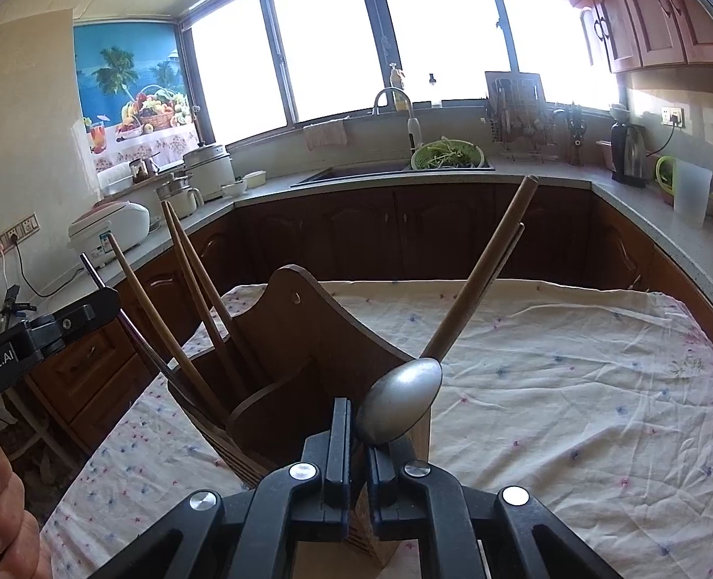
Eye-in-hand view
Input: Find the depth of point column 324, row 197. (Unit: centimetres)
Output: 121 cm.
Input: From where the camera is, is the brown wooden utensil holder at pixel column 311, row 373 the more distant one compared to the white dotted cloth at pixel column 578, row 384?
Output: Nope.
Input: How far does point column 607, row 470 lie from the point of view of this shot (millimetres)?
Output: 176 mm.
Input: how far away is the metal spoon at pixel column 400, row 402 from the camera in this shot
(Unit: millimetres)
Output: 91 mm.
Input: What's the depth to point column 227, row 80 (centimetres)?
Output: 175 cm.
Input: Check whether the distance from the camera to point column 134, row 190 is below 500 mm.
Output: Nope.
